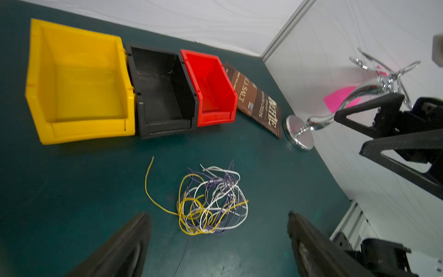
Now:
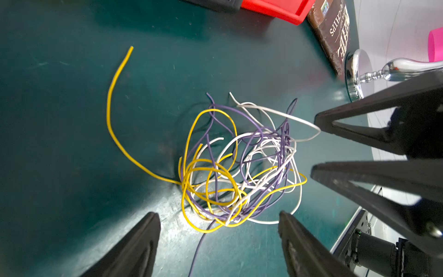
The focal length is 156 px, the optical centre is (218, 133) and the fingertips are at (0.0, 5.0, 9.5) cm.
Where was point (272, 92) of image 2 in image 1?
[226, 157]
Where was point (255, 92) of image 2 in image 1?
[215, 160]
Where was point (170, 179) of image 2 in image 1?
[173, 212]
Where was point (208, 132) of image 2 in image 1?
[190, 185]
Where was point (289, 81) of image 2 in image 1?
[238, 148]
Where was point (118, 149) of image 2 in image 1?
[150, 200]
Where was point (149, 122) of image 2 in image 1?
[162, 186]
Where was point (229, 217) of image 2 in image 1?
[204, 227]
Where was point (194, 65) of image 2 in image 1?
[180, 156]
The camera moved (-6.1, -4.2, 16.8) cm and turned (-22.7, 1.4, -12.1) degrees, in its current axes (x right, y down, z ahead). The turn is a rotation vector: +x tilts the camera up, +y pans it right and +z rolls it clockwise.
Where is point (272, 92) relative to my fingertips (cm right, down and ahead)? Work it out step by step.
Same point in image 1: (226, 157)
Lens distortion: small
Without the rotation = (226, 157) rotated by (22.7, -1.4, 12.1) degrees = (224, 95)
Disparity in x = 224 − 272 = -48 px
Pixels from centre = 224 − 218 = 6 px
Depth = (focal length × move right − pixels from centre × move ahead) ÷ disparity = (156 × (-6.1) − 6 × 16.8) ÷ (-48) = (-951.6 − 100.8) ÷ (-48) = -1052.4 ÷ (-48) = 21.9 cm
Right of the camera ≈ 7.5 cm
Down from the camera ≈ -5.5 cm
Offset = (right, down, depth) − fingertips = (7.5, -5.5, 21.9) − (0.0, 5.0, 9.5) = (7.5, -10.5, 12.4) cm
Is that point where the fingertips would close? no
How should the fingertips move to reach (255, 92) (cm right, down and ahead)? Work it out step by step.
Same point in image 1: (215, 160)
Lens distortion: small
Without the rotation = (215, 160) rotated by (22.7, -1.4, 12.1) degrees = (212, 96)
Disparity in x = 212 − 255 = -43 px
Pixels from centre = 212 − 218 = -6 px
Depth = (focal length × move right − pixels from centre × move ahead) ÷ disparity = (156 × (-6.1) − (-6) × 16.8) ÷ (-43) = (-951.6 − (-100.8)) ÷ (-43) = -850.8 ÷ (-43) = 19.8 cm
Right of the camera ≈ 4.7 cm
Down from the camera ≈ -4.9 cm
Offset = (right, down, depth) − fingertips = (4.7, -4.9, 19.8) − (0.0, 5.0, 9.5) = (4.7, -9.9, 10.3) cm
Is that point where the fingertips would close? no
